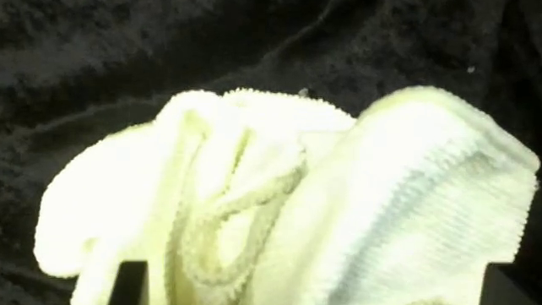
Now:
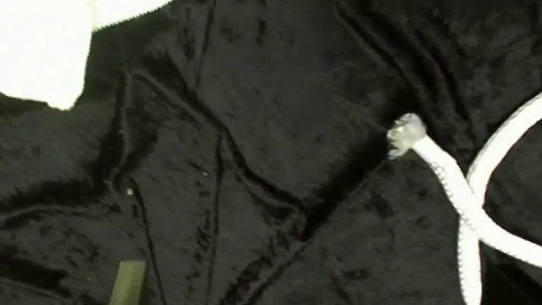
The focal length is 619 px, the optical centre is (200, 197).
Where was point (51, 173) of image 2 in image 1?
[142, 58]
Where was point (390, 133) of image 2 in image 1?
out of view
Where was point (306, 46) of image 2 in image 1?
out of view
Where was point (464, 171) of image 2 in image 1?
out of view
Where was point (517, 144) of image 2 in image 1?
out of view
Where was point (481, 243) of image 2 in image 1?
out of view
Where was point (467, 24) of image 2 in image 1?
out of view
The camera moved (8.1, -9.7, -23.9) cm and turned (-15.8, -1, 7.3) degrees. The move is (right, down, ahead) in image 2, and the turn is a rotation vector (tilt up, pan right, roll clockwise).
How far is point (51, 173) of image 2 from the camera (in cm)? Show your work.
In image 1: (142, 58)
Lens distortion: small
With the camera's turn undone = (142, 58) rotated by (15.8, 1, -7.3) degrees = (117, -128)
Shift in y = -128 − 173 = -301 px
Pixels from centre = -128 − 197 = -325 px
Depth = (focal length × move down − pixels from centre × move ahead) / shift = (619 × (-9.7) − (-325) × (-23.9)) / (-301) = (-6004.3 − 7767.5) / (-301) = -13771.8 / (-301) = 45.8 cm
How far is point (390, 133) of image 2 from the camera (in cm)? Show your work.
In image 1: out of view, so can't triangulate
Depth by eye ≈ 36.8 cm
